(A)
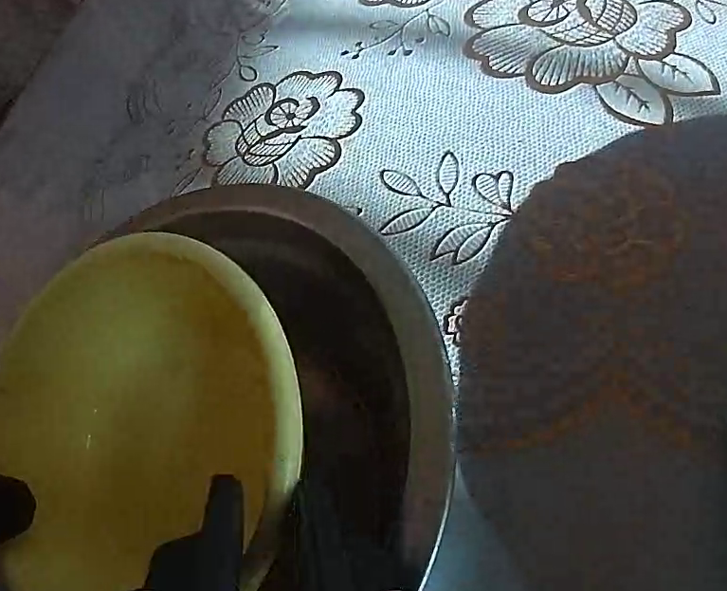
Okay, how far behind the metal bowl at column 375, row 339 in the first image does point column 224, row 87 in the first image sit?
About 0.169 meters
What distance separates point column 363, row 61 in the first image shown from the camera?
About 0.279 meters
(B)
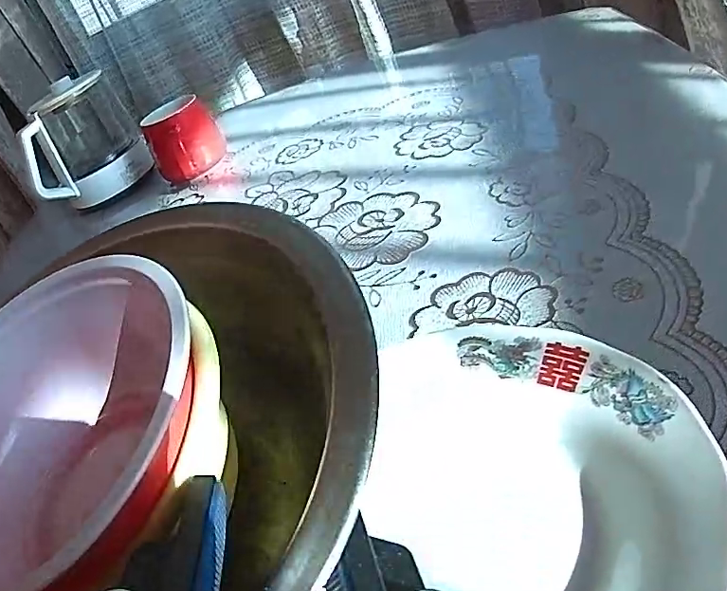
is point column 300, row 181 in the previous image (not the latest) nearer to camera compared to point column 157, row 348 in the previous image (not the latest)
No
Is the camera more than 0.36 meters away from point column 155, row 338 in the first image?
No
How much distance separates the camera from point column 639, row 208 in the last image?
About 0.377 meters
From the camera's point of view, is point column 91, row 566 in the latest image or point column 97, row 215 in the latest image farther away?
Point column 97, row 215 in the latest image
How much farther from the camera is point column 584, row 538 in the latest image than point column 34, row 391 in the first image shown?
0.030 meters
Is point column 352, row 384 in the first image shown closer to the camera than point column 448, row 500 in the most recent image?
Yes
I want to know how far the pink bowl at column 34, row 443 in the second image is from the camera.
About 0.160 meters
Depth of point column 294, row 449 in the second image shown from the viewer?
About 0.125 meters
